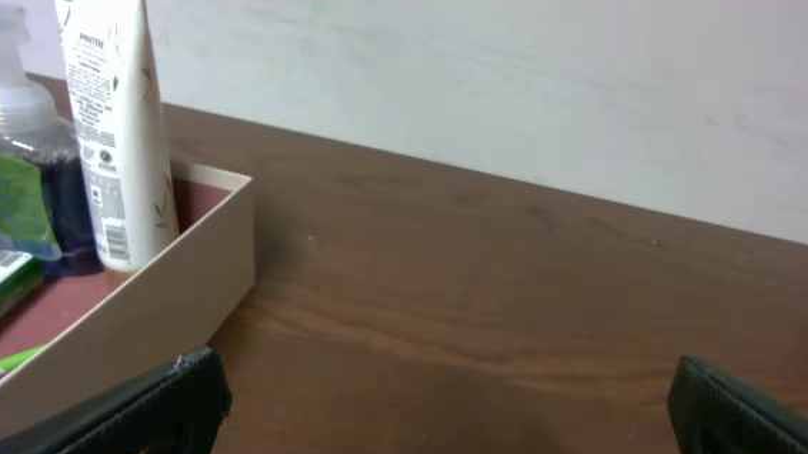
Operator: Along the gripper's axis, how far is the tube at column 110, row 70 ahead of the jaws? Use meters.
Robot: 0.181 meters.
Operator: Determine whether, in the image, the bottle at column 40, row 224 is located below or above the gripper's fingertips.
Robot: Above.
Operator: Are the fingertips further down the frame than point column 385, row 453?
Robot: No.
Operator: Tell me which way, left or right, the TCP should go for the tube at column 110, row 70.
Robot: Left.
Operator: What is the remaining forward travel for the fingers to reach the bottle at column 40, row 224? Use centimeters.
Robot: 19.5 centimeters.
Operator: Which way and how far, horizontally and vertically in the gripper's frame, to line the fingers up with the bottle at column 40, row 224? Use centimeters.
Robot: 26.1 centimeters to the left, 5.5 centimeters down.
